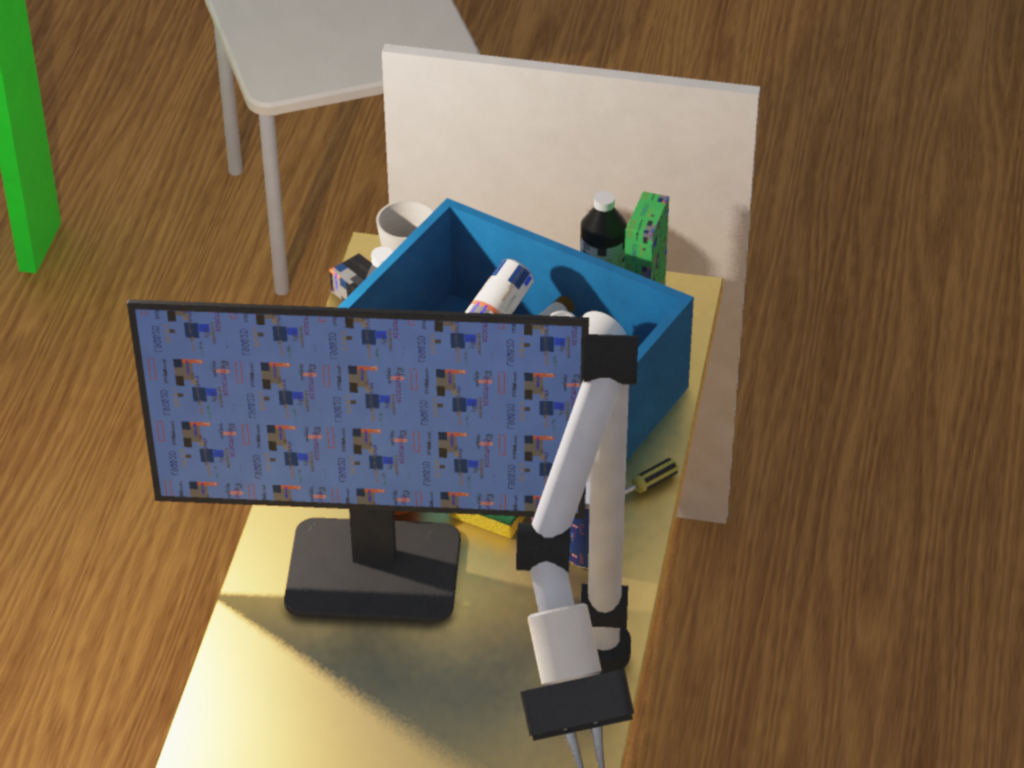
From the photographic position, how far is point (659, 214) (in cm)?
366.2

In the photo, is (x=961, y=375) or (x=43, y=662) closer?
(x=43, y=662)

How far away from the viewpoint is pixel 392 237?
3745 millimetres

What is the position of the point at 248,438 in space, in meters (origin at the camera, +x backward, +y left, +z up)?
(-3.261, 0.328, -0.068)

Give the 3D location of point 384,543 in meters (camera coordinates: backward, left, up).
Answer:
(-3.393, 0.165, -0.207)

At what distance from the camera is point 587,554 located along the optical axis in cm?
340.2

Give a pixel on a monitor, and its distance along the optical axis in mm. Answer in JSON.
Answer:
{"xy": [358, 432], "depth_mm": 3241}

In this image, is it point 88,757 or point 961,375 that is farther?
point 961,375

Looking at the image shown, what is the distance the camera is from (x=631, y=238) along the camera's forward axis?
3.648m

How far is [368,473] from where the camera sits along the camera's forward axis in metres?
3.291

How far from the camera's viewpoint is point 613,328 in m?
3.561

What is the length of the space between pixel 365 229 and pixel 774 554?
3.745ft

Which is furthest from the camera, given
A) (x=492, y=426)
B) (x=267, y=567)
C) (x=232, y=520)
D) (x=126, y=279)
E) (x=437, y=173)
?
(x=126, y=279)

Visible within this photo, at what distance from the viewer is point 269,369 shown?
10.420 feet

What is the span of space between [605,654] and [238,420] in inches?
21.36

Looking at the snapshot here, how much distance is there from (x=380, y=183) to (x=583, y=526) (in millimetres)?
2002

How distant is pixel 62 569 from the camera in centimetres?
449.8

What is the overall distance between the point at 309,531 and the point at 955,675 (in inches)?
53.00
